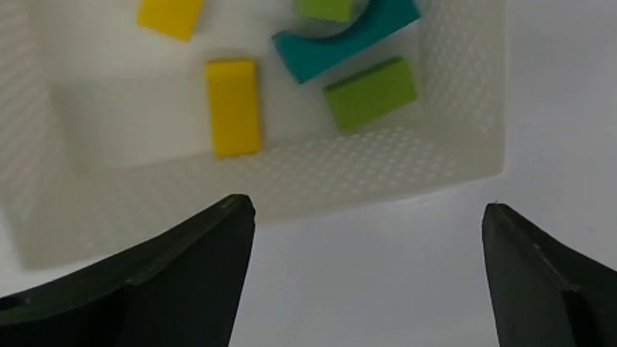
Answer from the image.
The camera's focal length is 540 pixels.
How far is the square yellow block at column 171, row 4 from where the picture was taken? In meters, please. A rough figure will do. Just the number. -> 0.25
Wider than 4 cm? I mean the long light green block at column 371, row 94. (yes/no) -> No
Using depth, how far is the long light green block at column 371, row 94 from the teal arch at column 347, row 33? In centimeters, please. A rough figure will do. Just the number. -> 4
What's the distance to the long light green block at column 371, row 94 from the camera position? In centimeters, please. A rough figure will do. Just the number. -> 31
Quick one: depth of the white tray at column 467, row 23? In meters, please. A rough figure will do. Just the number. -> 0.26
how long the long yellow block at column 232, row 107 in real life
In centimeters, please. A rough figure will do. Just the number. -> 5
